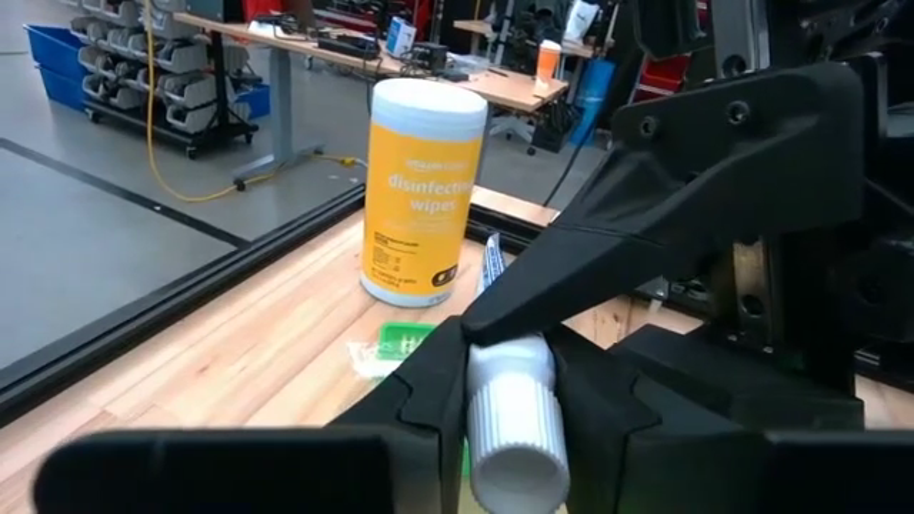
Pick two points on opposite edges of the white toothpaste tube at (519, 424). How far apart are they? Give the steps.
Physical size ≈ 1.6 cm
Opposite edges: (469, 428), (561, 422)
Size in pixels = √((561 − 469)² + (428 − 422)²) = 92 px
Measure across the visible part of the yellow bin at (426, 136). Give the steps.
Physical size ≈ 9.6 cm
Opposite edges: (367, 189), (468, 197)
Size in pixels = √((468 − 367)² + (197 − 189)²) = 101 px
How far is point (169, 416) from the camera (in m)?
0.34
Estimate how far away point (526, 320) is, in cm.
9.0
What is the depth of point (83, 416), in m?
0.33
